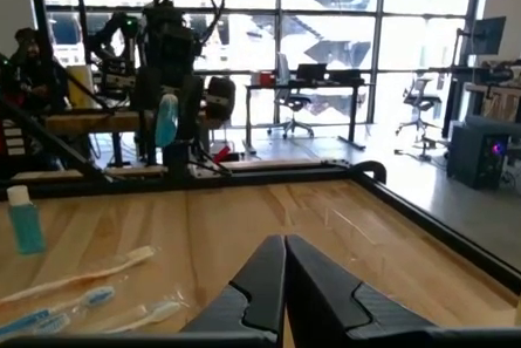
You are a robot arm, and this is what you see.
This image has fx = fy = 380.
1. Please estimate the real-world length of the small blue bottle @ x=24, y=211, taking its longest visible dimension.
A) 4 cm B) 9 cm C) 6 cm
B)
2. What depth does the camera see the small blue bottle @ x=24, y=211 at?
A) 24 cm B) 48 cm
B)
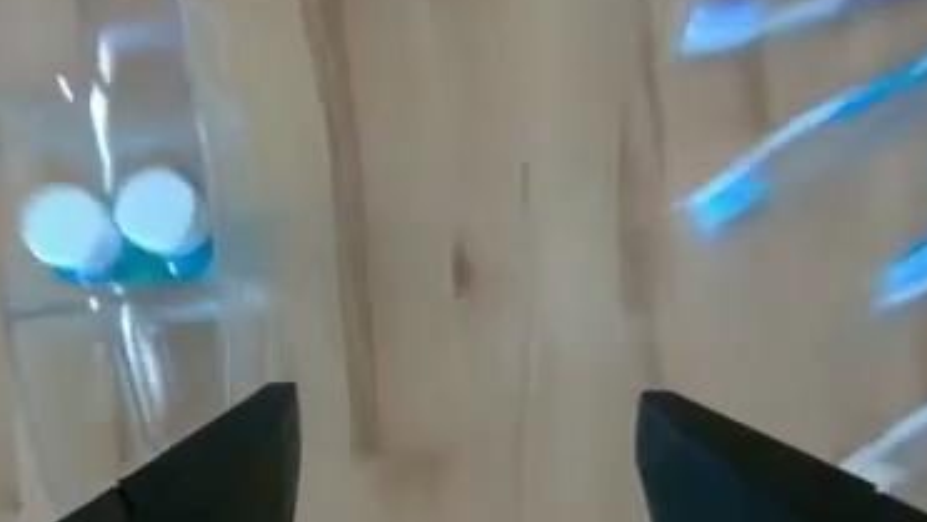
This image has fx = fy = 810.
3. What depth does the camera see the white cap @ x=158, y=213 at?
A) 17 cm B) 27 cm
B)
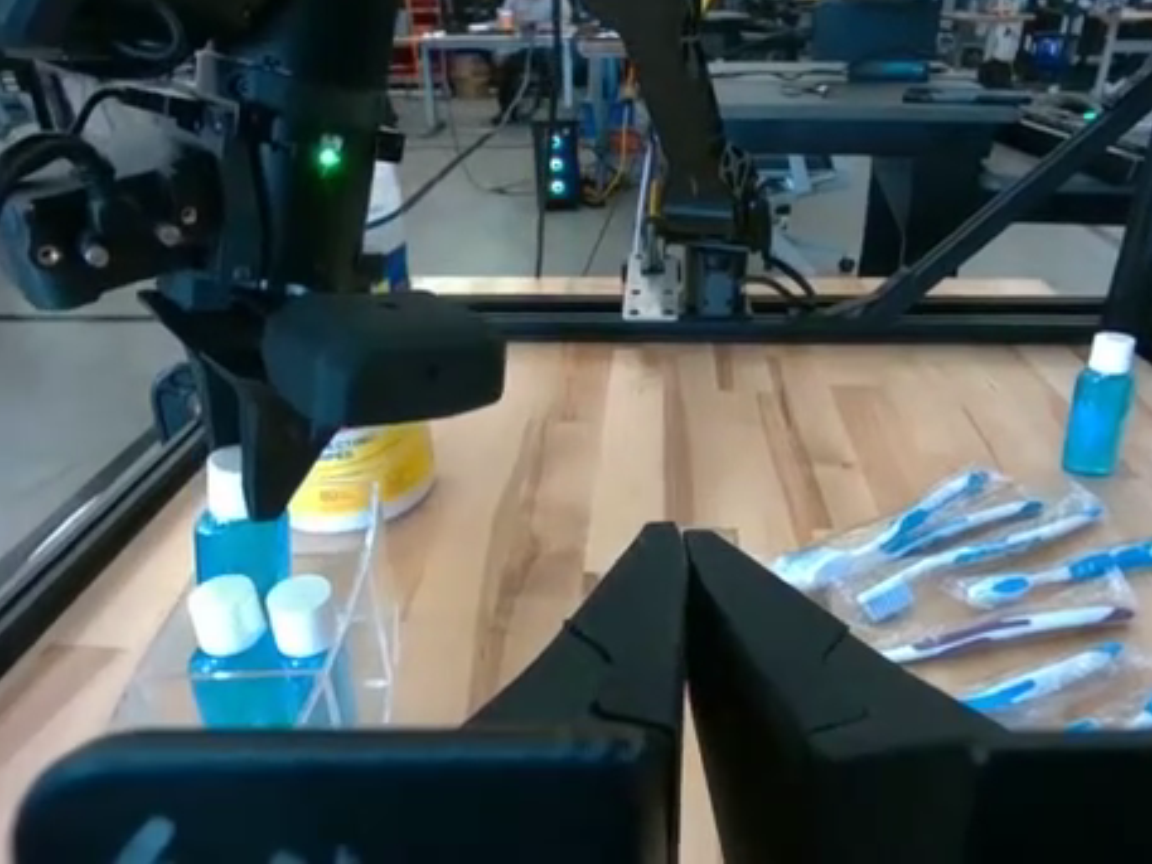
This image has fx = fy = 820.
4. What depth does the camera see the white cap @ x=223, y=603 at?
A) 73 cm B) 114 cm C) 30 cm D) 46 cm
C)
